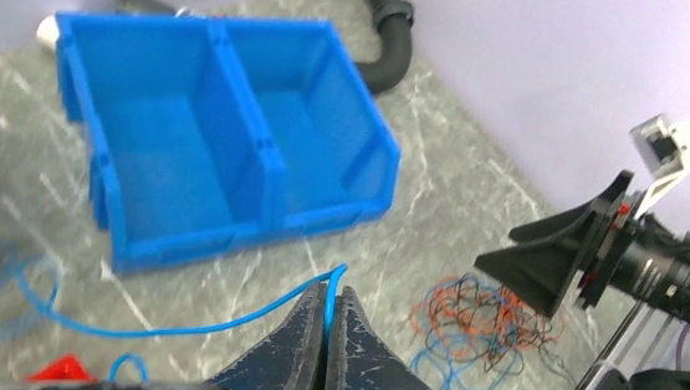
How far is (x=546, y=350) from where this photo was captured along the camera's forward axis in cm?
67.2

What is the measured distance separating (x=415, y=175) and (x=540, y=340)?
10.81 inches

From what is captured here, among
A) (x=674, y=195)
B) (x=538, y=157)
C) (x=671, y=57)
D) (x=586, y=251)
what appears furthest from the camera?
(x=538, y=157)

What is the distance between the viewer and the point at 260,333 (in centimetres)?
53.8

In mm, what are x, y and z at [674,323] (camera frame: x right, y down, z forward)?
(506, 198, 795)

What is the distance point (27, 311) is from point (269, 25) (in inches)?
15.19

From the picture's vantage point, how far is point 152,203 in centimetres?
56.8

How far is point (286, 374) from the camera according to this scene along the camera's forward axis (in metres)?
0.082

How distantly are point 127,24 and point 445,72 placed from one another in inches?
21.33

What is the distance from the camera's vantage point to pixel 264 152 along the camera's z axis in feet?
1.715

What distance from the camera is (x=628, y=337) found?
2.437ft

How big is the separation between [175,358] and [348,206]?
0.781ft

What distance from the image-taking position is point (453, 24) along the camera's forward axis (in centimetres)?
88.4

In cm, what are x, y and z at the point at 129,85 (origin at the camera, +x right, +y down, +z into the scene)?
(-23.9, -12.1, 61.1)

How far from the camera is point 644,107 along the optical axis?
28.41 inches

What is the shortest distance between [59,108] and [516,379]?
60.6 cm

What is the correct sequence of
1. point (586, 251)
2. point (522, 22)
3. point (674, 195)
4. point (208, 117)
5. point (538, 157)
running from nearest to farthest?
point (586, 251)
point (208, 117)
point (674, 195)
point (522, 22)
point (538, 157)

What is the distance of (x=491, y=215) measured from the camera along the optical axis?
77.0 centimetres

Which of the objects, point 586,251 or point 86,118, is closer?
point 586,251

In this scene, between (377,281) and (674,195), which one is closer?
(377,281)

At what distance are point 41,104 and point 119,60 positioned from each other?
99 millimetres

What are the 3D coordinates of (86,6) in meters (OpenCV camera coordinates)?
(-0.300, -0.217, 0.642)
